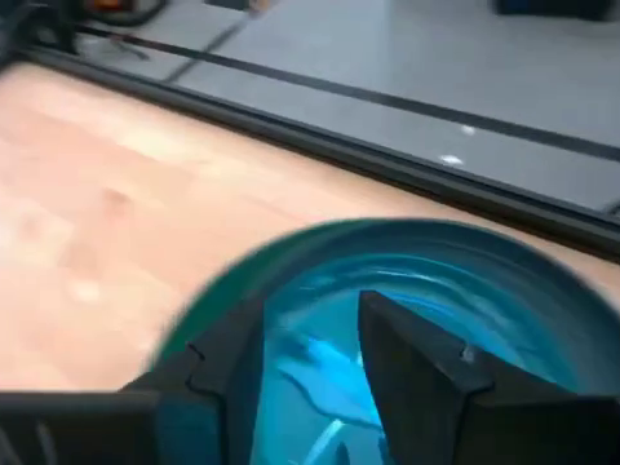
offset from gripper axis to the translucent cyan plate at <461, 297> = 84 millimetres right, 45 millimetres down.
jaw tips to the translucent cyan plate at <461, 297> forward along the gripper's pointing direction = 86 millimetres.
